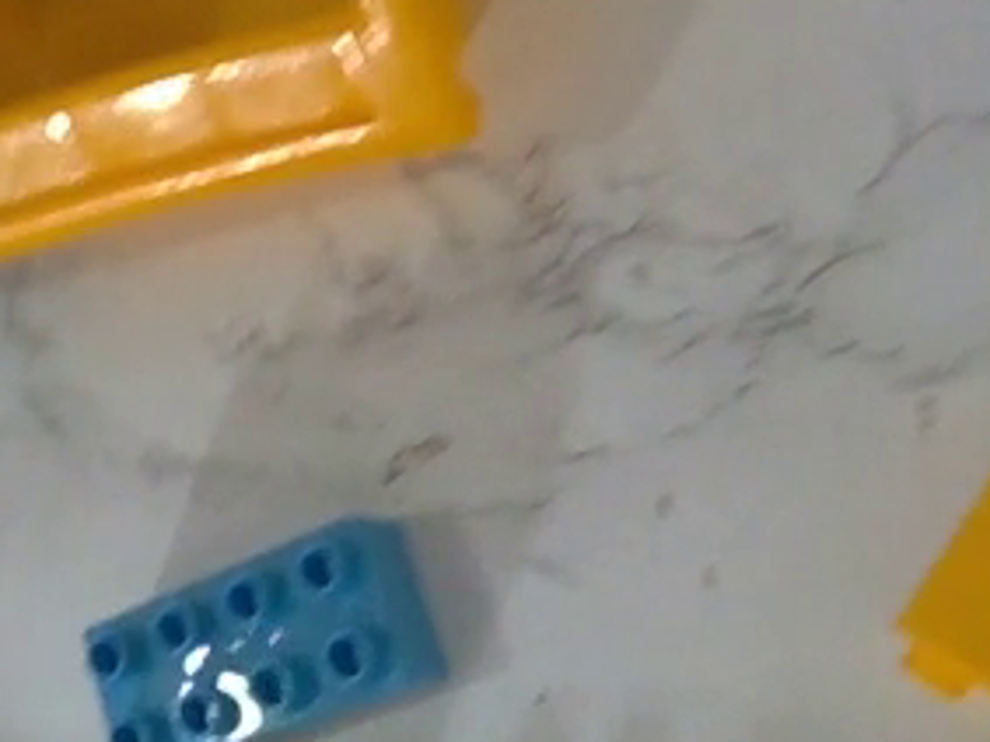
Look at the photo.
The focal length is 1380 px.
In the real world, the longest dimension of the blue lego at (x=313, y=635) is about 6.5 centimeters.
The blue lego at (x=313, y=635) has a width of 3.1 centimeters.
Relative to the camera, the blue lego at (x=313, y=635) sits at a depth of 24.5 centimeters.
